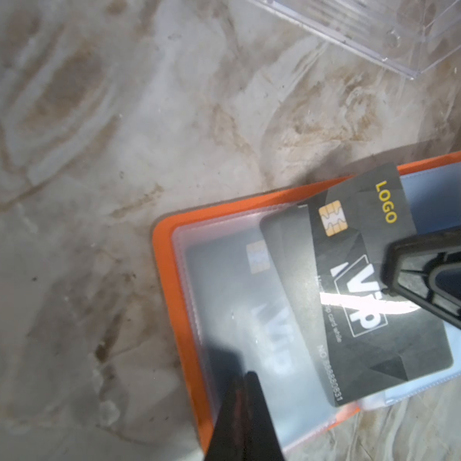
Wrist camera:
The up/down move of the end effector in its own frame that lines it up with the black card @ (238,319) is 0.019 m up.
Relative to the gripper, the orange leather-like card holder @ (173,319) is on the left.
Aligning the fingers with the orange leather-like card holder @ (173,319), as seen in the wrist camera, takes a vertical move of 0.023 m up.
